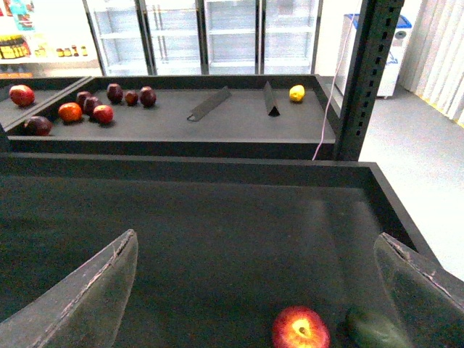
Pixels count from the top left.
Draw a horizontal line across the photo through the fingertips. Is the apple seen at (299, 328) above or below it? below
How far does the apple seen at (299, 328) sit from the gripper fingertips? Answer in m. 0.370 meters
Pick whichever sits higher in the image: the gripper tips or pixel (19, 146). pixel (19, 146)
